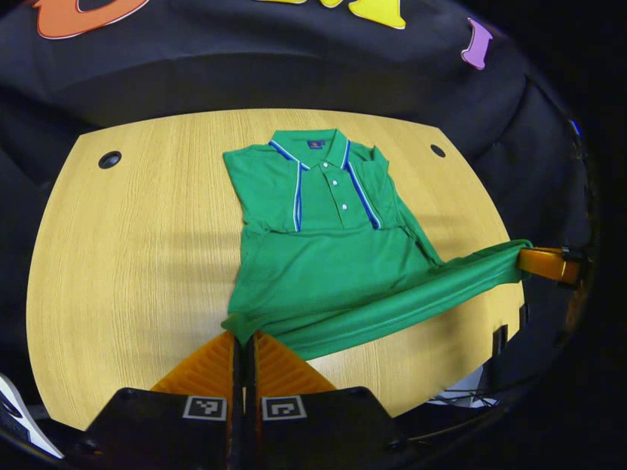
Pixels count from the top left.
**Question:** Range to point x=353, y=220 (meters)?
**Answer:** 0.389 meters.

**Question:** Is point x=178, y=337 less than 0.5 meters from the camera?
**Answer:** Yes.

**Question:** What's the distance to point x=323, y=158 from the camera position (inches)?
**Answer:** 17.4 inches.

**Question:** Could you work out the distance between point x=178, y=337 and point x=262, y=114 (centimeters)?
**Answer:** 52.4 centimeters.

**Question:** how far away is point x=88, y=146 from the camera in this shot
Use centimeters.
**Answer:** 33.5 centimeters.

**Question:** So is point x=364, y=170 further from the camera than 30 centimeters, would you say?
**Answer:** Yes.

